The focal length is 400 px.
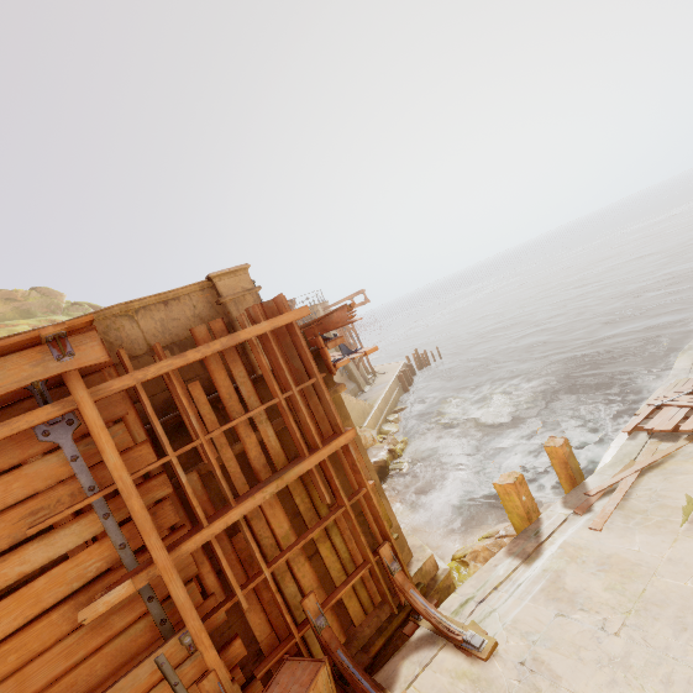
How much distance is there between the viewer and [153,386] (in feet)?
15.7

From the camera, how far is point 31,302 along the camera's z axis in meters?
30.7

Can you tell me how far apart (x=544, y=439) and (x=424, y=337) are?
46566 mm

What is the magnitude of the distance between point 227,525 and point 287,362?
84.9 inches

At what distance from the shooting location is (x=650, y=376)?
1661 centimetres

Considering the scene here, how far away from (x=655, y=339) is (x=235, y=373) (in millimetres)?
23635

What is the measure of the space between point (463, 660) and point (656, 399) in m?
10.4

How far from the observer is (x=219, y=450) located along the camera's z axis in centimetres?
487

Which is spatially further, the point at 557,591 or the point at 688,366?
the point at 688,366

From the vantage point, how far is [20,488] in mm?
3778

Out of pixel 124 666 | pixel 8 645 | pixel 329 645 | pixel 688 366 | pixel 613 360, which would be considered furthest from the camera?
pixel 613 360

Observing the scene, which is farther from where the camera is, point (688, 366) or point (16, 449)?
point (688, 366)

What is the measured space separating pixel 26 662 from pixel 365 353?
15.4 feet

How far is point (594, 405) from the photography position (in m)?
16.3

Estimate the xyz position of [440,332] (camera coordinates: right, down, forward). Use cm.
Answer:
(1407, -198, 5879)

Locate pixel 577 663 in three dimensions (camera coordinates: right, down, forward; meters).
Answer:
(2.46, 3.38, 4.19)

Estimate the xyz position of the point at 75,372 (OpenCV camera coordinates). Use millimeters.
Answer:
(-2629, 255, 3905)

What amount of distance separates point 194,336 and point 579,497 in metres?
7.54

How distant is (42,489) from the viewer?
3.89 metres

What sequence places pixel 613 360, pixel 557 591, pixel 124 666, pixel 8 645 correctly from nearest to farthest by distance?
pixel 8 645, pixel 124 666, pixel 557 591, pixel 613 360

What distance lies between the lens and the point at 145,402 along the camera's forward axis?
170 inches

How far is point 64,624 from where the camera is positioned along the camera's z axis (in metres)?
3.77

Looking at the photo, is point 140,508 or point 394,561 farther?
point 394,561
